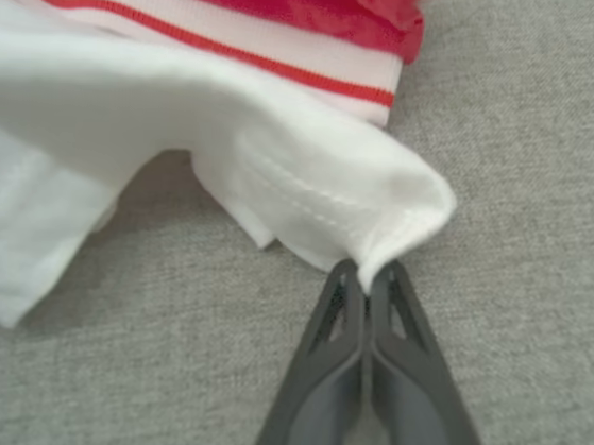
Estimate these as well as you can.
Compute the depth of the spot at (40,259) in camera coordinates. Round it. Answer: 0.10 meters
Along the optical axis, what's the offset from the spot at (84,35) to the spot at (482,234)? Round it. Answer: 0.02 meters
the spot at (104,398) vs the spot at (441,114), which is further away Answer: the spot at (441,114)
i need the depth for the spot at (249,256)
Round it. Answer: 0.11 meters
